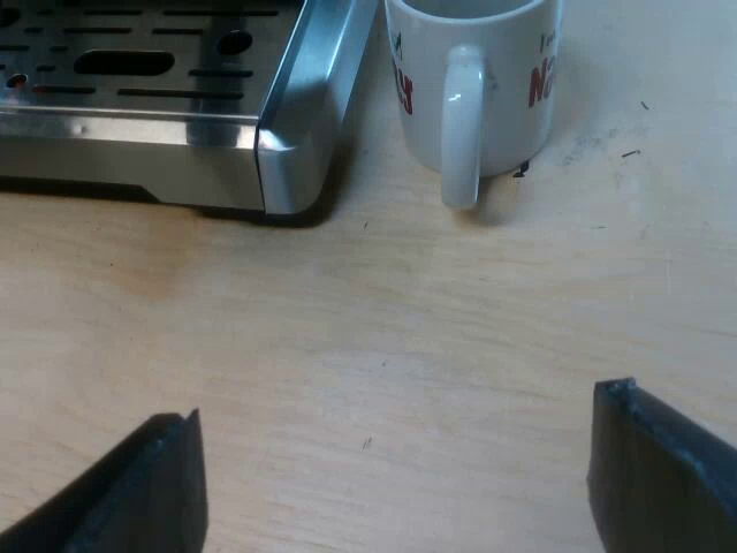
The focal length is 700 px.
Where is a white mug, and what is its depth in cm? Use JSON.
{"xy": [475, 86], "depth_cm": 28.9}
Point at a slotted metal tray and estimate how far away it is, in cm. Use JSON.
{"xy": [114, 63], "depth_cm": 37.4}
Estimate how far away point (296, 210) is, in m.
0.348
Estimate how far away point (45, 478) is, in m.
0.304
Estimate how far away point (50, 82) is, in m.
0.364
